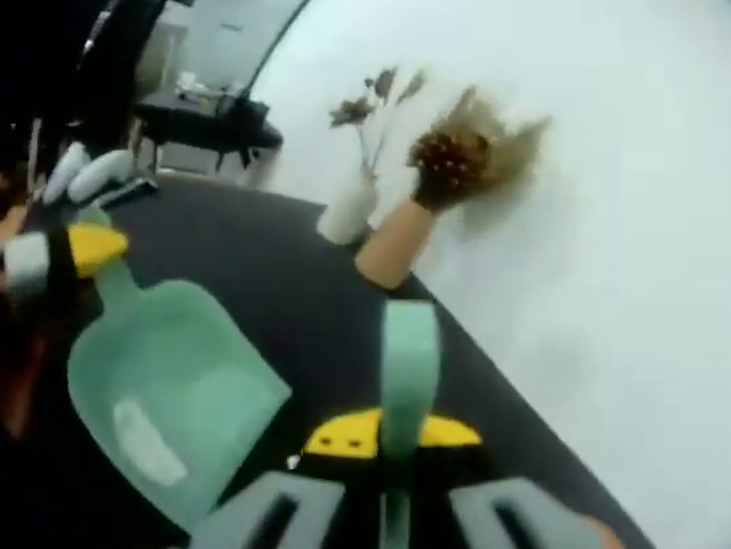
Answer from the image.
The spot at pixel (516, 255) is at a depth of 16.0 in.
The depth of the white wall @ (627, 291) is 10.4 in.
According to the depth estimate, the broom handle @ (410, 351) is 2.1 in from the camera.
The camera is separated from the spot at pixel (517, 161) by 13.2 in.
